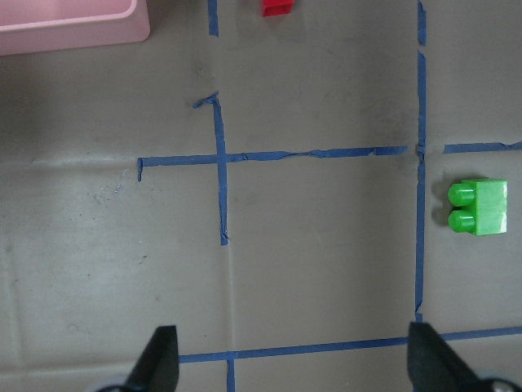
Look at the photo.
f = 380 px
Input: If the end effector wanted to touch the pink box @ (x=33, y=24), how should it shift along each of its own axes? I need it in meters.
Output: 0.197 meters left / 0.179 meters up / 0.164 meters forward
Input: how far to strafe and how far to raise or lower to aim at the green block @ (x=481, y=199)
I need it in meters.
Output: 0.237 meters right / 0.023 meters up
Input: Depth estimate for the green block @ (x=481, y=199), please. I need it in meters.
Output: 0.432 meters
